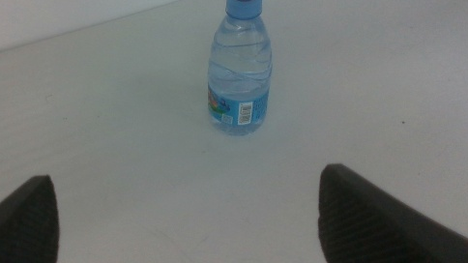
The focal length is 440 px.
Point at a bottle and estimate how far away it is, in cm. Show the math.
Pixel: (241, 54)
Edges: (209, 61), (271, 61)
Size in the image = 271 - 209 = 62 px
Actual size ≈ 5.9 cm
Depth = focal length * actual size / size in the image = 440 * 5.9 / 62 = 41.9 cm
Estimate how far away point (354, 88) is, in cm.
53.2
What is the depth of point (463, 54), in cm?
56.4
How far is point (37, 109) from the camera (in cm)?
53.9
